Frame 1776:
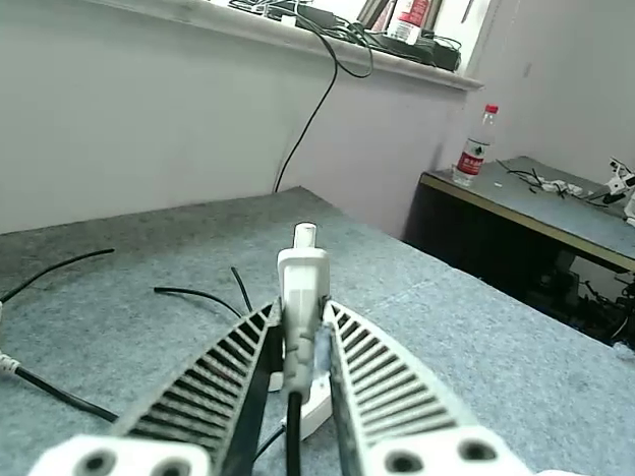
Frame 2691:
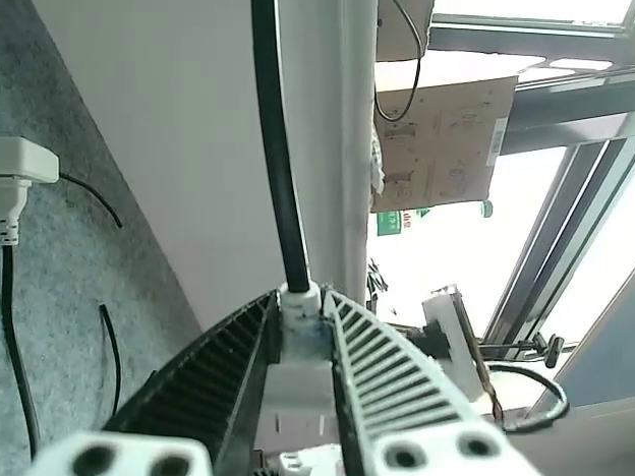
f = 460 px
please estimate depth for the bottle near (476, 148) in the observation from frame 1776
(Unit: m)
Somewhere near 1.2 m.
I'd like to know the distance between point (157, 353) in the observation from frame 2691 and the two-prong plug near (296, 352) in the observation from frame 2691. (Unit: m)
roughly 0.4 m
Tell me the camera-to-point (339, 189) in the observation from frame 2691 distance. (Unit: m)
It's roughly 0.5 m from the lens.
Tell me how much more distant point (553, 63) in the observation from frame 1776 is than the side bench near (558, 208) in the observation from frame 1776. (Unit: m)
It's 0.4 m farther away.
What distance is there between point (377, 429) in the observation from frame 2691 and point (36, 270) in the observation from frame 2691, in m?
About 0.3 m apart.
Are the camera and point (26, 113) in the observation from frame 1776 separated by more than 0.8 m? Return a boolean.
false
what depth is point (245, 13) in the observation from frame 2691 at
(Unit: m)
The camera is 0.4 m from point (245, 13) in the observation from frame 2691.
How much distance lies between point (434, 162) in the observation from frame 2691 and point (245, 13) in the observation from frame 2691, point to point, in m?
About 0.3 m apart.
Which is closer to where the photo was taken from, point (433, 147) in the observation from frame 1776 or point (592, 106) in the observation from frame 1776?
Point (433, 147) in the observation from frame 1776.
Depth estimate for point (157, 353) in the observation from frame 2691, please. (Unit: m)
I'd say 0.5 m.
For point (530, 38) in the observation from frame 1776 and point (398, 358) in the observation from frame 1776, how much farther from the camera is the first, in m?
Roughly 1.3 m.
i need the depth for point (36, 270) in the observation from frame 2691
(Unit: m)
I'd estimate 0.3 m.
